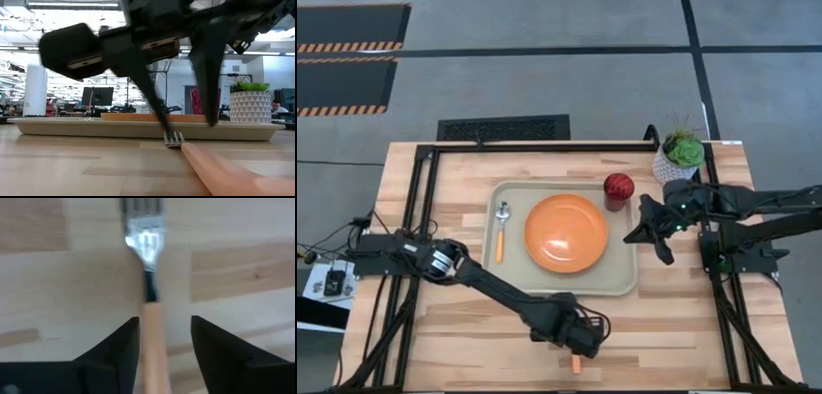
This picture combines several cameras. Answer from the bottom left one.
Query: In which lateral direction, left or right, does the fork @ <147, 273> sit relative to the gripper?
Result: Left!
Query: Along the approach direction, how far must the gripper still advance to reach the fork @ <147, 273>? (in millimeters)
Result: Still 8 mm.
